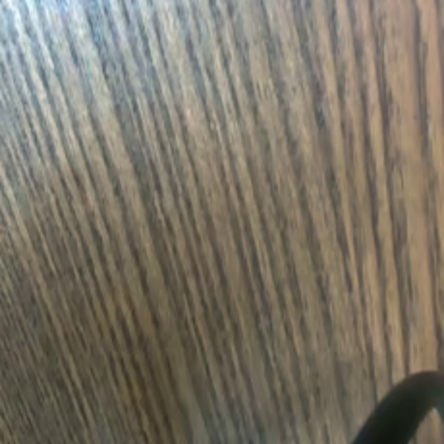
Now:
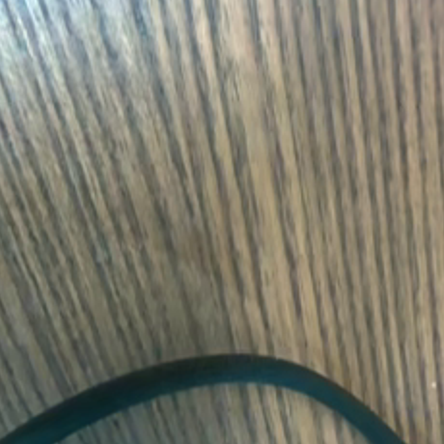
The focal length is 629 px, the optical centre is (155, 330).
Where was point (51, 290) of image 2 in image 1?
[214, 354]
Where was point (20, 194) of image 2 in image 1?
[197, 265]
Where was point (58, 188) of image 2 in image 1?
[231, 261]
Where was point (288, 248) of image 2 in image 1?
[438, 324]
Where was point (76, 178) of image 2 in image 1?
[248, 253]
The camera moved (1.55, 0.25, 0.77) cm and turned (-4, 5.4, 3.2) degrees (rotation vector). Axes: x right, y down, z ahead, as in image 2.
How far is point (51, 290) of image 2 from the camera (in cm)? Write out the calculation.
Same point in image 1: (214, 354)
Lens distortion: small
Corrected for the turn = (214, 354) rotated by (4, -5.4, -3.2) degrees = (155, 308)
Shift in x = 155 - 51 = 104 px
Pixels from centre = 155 - 155 = 0 px
Depth = (focal length * move right - pixels from centre * move ahead) / shift = (629 * 1.55 - 0 * 0.77) / 104 = (974.95 - 0) / 104 = 974.95 / 104 = 9.4 cm
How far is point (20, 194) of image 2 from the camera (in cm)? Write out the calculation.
Same point in image 1: (197, 265)
Lens distortion: small
Corrected for the turn = (197, 265) rotated by (4, -5.4, -3.2) degrees = (133, 220)
Shift in x = 133 - 20 = 113 px
Pixels from centre = 133 - 155 = -22 px
Depth = (focal length * move right - pixels from centre * move ahead) / shift = (629 * 1.55 - (-22) * 0.77) / 113 = (974.95 - (-16.94)) / 113 = 991.89 / 113 = 8.8 cm
